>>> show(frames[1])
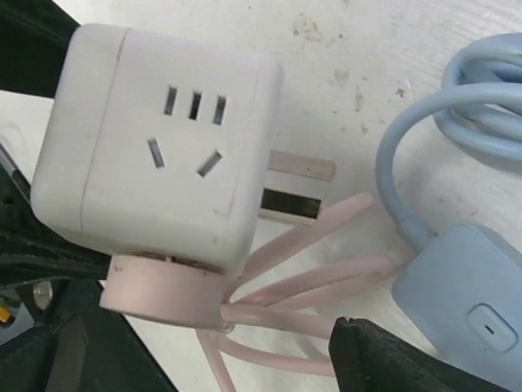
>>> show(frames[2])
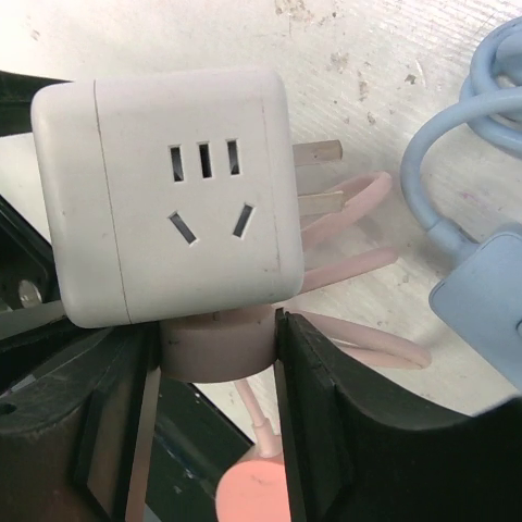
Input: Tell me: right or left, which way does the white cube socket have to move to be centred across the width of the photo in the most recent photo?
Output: right
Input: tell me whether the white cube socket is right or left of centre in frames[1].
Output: left
